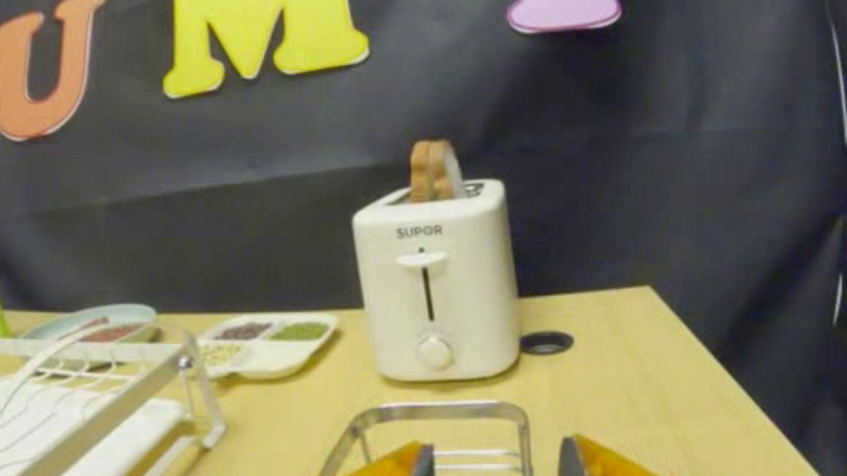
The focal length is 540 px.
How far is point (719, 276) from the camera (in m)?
0.770
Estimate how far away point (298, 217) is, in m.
0.744
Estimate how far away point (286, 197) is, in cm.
73.9
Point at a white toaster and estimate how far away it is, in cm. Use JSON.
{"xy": [436, 278], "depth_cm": 41.2}
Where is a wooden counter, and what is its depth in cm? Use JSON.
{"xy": [682, 408], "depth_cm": 33.7}
